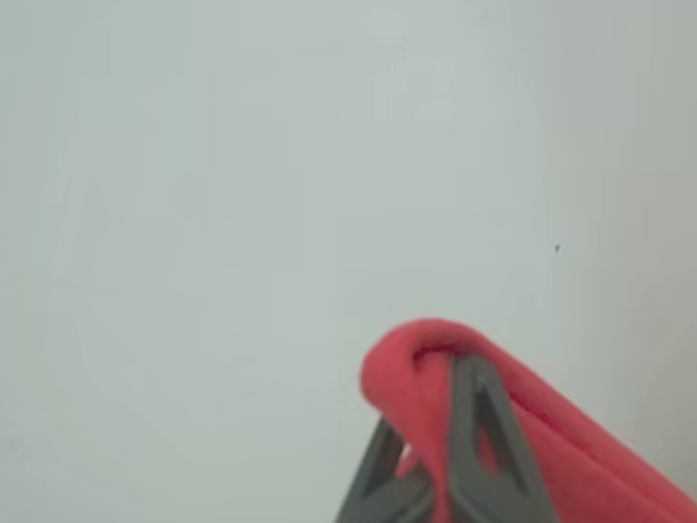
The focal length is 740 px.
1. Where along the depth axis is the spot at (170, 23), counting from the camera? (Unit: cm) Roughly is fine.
45 cm
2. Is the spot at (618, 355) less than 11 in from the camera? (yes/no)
no
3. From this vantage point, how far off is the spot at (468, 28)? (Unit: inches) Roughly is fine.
22 in
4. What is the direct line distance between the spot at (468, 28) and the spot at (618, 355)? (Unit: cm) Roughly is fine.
31 cm
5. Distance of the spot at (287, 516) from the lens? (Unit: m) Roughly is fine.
0.47 m
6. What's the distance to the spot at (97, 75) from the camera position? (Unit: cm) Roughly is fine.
42 cm
